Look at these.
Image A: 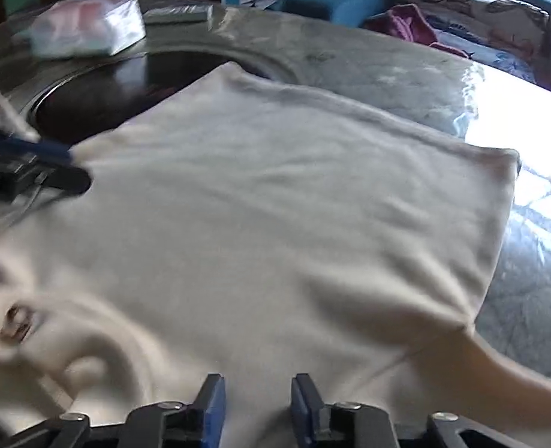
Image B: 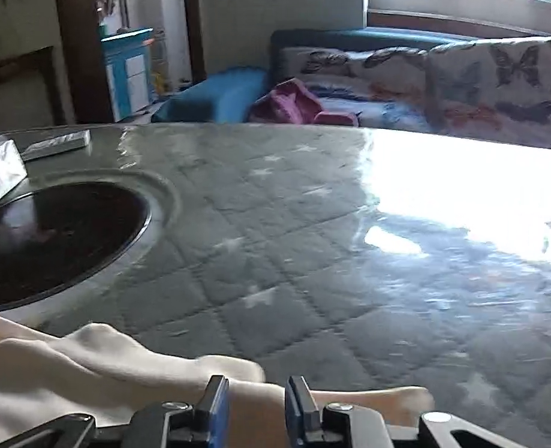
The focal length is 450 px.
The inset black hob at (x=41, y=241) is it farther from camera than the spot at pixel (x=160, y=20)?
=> No
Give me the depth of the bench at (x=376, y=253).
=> 0.328 metres
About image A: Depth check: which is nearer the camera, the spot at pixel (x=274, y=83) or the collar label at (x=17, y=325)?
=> The collar label at (x=17, y=325)
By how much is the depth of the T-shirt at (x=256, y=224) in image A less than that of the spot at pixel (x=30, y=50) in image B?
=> 1.965 metres
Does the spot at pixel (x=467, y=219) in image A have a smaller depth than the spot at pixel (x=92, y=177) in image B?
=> Yes
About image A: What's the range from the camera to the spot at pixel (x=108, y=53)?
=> 0.476 metres
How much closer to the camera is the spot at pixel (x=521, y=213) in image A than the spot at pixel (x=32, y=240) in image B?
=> 0.093 metres
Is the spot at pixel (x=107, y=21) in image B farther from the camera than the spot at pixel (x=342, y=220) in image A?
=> Yes
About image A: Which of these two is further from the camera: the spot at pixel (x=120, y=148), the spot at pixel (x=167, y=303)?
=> The spot at pixel (x=120, y=148)
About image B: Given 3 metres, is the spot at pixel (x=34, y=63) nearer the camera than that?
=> Yes
